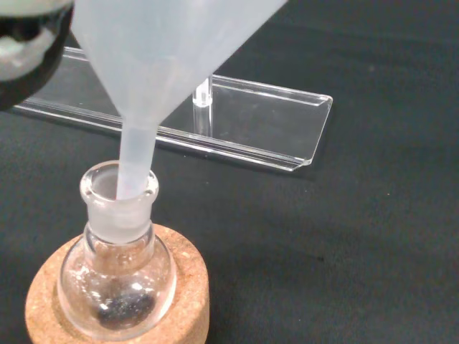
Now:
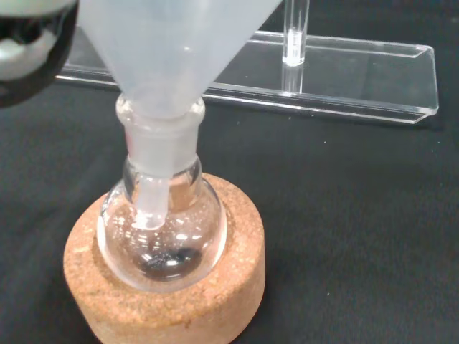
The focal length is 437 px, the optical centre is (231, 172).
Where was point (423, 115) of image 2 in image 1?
[298, 164]
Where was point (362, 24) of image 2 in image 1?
[284, 68]
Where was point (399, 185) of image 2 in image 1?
[256, 230]
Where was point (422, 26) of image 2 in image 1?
[337, 74]
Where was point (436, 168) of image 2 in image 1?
[295, 216]
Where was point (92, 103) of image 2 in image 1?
[9, 129]
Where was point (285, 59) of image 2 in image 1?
[194, 100]
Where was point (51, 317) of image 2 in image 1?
out of view
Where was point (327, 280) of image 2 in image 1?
hidden
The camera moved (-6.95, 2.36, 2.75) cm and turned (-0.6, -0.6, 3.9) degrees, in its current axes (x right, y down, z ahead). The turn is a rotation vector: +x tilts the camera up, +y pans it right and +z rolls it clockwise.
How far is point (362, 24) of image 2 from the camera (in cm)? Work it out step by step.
Same point in image 1: (284, 68)
Lens distortion: small
Without the rotation = (284, 68) rotated by (0.6, 0.6, -3.9) degrees = (281, 59)
Shift in x = 281 - 362 = -81 px
Pixels from centre = 281 - 231 = 50 px
Depth = (focal length * move right - pixels from centre * move ahead) / shift = (437 * (-6.95) - 50 * 2.75) / (-81) = (-3037.15 - 137.5) / (-81) = -3174.65 / (-81) = 39.2 cm
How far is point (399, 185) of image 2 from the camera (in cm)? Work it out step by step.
Same point in image 1: (256, 230)
Lens distortion: small
Without the rotation = (256, 230) rotated by (0.6, 0.6, -3.9) degrees = (264, 223)
Shift in x = 264 - 399 = -135 px
Pixels from centre = 264 - 231 = 33 px
Depth = (focal length * move right - pixels from centre * move ahead) / shift = (437 * (-6.95) - 33 * 2.75) / (-135) = (-3037.15 - 90.75) / (-135) = -3127.9 / (-135) = 23.2 cm
